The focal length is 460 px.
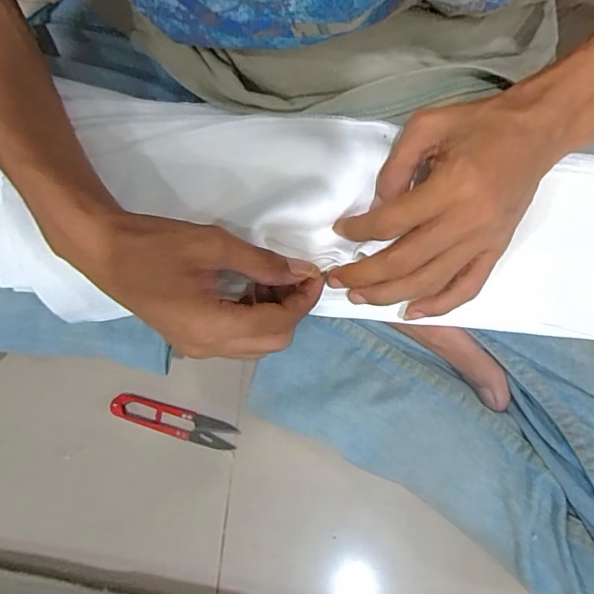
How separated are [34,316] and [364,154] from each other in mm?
245

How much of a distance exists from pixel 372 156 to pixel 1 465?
39.1 centimetres

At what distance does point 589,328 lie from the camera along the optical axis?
0.261 meters

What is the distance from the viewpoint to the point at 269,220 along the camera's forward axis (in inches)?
10.66

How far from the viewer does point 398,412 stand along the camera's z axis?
0.300m

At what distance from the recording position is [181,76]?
30.8 centimetres

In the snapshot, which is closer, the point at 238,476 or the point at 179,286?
the point at 179,286

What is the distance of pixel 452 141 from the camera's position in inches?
9.69

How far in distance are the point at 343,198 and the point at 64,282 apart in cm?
18.7

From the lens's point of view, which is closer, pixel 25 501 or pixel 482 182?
pixel 482 182

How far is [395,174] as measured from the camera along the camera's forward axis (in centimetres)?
26.6

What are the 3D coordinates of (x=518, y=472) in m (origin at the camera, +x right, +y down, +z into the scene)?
(0.135, 0.106, 0.280)

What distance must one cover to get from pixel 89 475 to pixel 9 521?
0.220ft

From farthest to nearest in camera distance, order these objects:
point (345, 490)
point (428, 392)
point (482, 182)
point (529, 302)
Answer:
point (345, 490), point (428, 392), point (529, 302), point (482, 182)

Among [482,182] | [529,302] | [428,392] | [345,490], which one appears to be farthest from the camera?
[345,490]

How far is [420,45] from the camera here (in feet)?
0.896

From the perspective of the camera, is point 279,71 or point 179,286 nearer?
point 179,286

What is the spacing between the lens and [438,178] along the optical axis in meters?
0.236

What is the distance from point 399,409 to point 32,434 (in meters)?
0.317

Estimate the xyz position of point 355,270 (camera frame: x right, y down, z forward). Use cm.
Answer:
(3.5, -1.6, 27.1)

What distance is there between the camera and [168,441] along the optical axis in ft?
1.253

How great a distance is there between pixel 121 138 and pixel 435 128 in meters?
0.193

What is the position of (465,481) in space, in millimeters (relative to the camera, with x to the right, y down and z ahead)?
(104, 114, 284)
